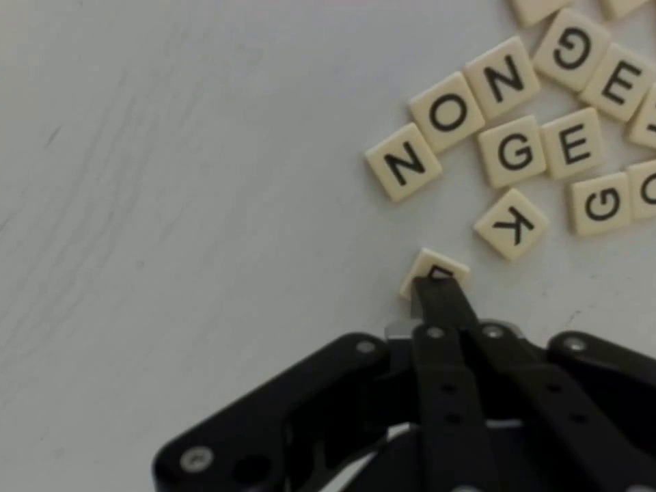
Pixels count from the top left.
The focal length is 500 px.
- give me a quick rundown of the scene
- Cream tiles with black letters are scattered on a pale, lightly scuffed surface, mostly toward the upper right. A black gripper comes in from the bottom, with its tip over one of the tiles. The left side of the surface is clear.
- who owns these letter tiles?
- Can't tell who owns them from the photo.
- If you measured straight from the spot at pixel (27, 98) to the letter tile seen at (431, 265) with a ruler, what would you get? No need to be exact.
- 14 centimetres.
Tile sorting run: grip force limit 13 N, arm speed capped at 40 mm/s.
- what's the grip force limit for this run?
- 13 N
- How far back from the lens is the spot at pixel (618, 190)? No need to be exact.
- 16 centimetres.
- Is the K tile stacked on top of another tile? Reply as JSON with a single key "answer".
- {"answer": "no"}
